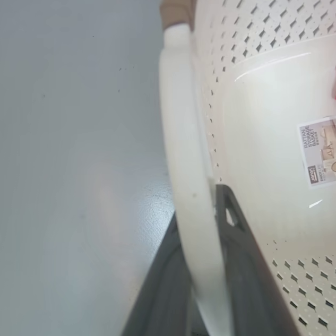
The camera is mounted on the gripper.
Measured from the camera, the surface at x=131, y=27 is 33 centimeters away.
From the surface at x=2, y=101 to the surface at x=131, y=27 it is 21 centimeters.
By my estimate, the surface at x=54, y=335 is 39 centimeters from the camera.
Measured from the camera, the surface at x=39, y=306 is 39 centimeters away.
Straight-line distance, the surface at x=10, y=2 to the surface at x=111, y=115: 22 centimeters.
The distance from the camera to the surface at x=2, y=101 comes out to 39 centimeters.
